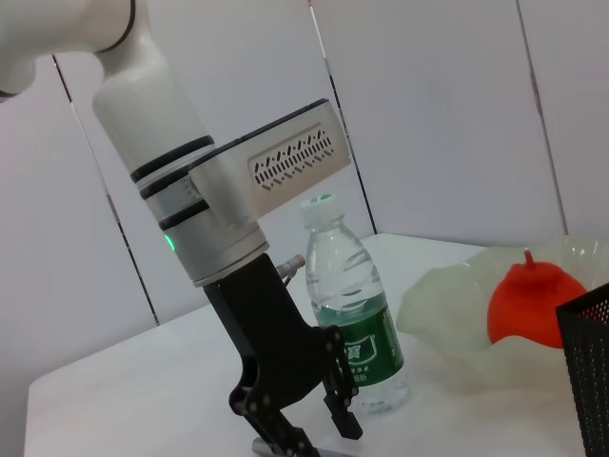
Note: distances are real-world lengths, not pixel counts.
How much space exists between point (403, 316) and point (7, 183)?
0.591m

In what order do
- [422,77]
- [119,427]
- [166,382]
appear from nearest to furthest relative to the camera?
[119,427]
[166,382]
[422,77]

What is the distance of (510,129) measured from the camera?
681mm

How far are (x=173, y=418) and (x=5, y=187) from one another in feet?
1.428

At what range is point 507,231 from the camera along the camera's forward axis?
745 mm

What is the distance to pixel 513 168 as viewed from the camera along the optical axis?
698 mm

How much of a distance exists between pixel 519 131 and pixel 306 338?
0.436 m

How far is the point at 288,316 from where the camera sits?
352 mm

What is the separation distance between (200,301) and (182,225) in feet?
1.983

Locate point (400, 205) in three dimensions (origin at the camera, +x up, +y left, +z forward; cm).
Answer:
(4.0, -14.4, 93.2)

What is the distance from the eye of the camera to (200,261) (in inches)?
13.06

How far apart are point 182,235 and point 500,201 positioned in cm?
51.6

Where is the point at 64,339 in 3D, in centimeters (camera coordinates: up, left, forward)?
(-15.8, 35.6, 83.9)

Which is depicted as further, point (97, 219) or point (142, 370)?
point (97, 219)

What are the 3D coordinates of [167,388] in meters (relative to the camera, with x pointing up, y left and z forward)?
(-0.175, 0.158, 0.640)

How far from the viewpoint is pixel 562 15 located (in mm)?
569

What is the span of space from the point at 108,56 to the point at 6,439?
2.289ft

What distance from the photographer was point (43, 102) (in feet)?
2.633

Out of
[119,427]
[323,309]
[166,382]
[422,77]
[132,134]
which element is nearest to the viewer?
[132,134]

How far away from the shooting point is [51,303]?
0.828m

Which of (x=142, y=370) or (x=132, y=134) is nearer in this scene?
(x=132, y=134)

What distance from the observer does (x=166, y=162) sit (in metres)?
0.326

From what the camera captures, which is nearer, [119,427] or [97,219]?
[119,427]
